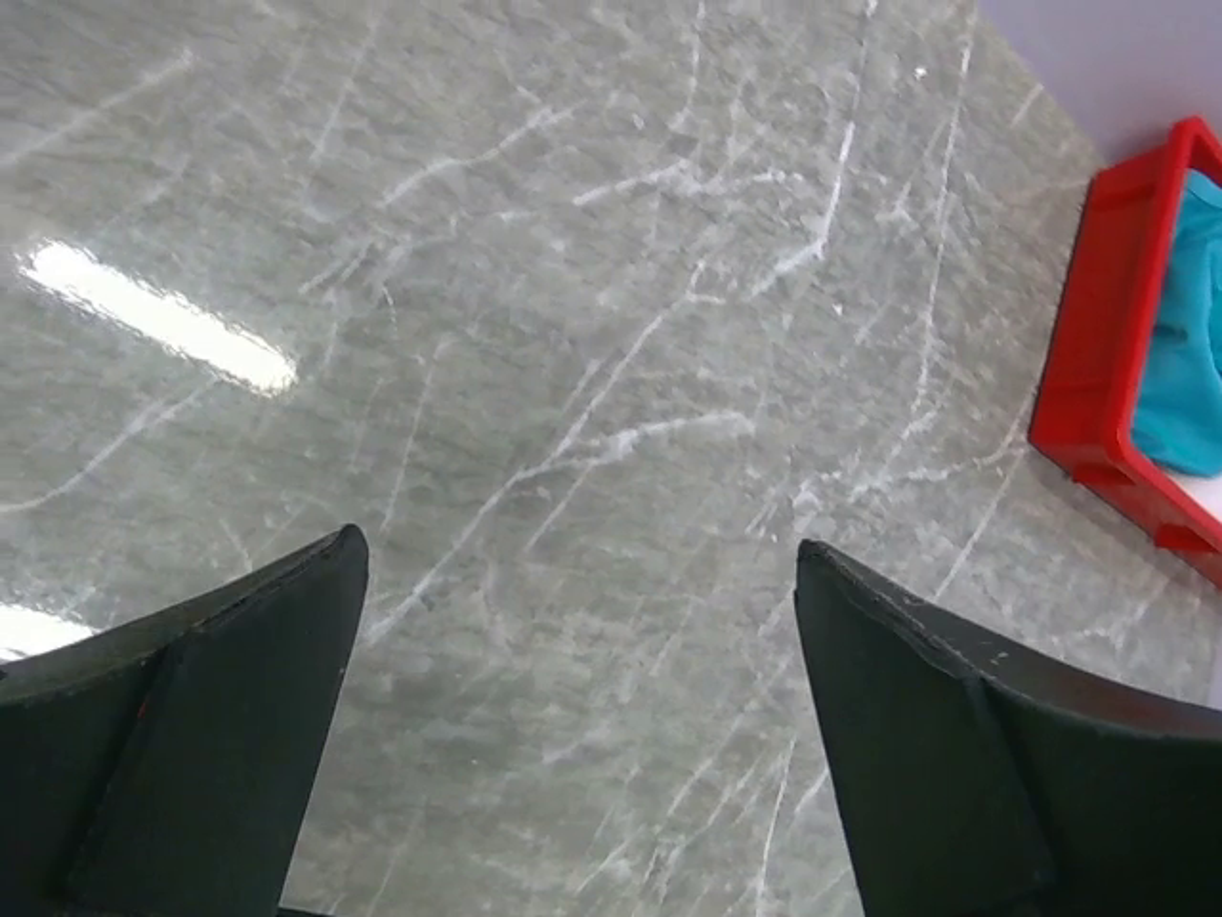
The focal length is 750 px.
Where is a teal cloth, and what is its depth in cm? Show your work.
Pixel: (1177, 421)
Opposite edges: (1177, 222), (1177, 470)
Apparent size = 470 − 222 = 248 px
Real size ≈ 18.9 cm
Distance from the camera = focal length × real size ÷ apparent size = 750 × 18.9 ÷ 248 = 57.2 cm
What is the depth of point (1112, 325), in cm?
55.8
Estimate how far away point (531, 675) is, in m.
0.383
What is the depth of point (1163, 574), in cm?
69.2
